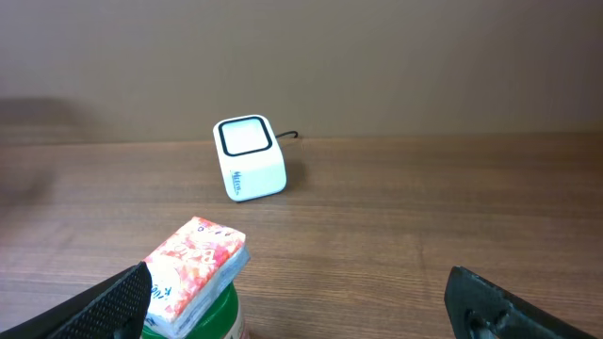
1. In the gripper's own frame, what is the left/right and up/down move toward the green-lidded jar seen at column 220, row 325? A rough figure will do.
left 2 in, down 4 in
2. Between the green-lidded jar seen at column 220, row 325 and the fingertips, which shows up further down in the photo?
the green-lidded jar seen at column 220, row 325
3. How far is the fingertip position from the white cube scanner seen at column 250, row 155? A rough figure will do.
about 14 in
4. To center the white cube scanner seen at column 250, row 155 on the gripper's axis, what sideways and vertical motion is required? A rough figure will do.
left 3 in, down 4 in
